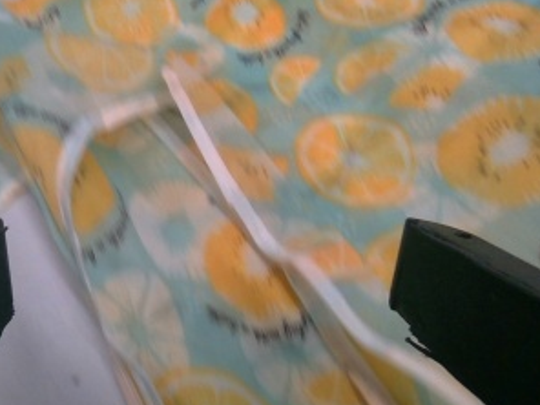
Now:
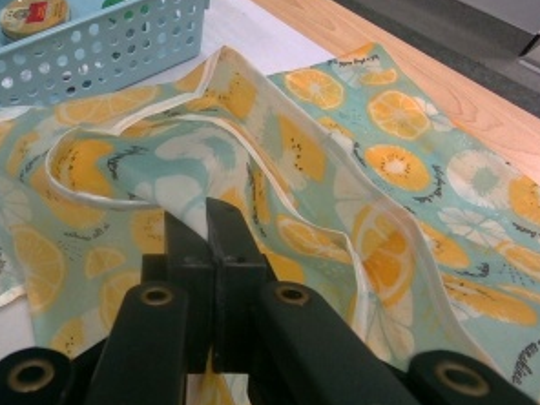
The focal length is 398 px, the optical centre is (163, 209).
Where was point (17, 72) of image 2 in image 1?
out of view
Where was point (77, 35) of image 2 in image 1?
out of view
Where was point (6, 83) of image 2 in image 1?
out of view
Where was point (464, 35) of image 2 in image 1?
out of view
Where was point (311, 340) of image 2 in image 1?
on the gripper
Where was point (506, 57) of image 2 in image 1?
out of view
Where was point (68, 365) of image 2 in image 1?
on the gripper
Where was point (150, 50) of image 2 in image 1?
out of view
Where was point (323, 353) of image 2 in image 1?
on the gripper
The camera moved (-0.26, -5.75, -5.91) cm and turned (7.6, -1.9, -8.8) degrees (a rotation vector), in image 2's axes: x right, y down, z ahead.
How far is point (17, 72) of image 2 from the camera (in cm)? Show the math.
In image 1: out of view, so can't triangulate
Estimated depth ≈ 28.6 cm
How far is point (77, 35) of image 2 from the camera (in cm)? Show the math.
In image 1: out of view, so can't triangulate
Estimated depth ≈ 29.0 cm
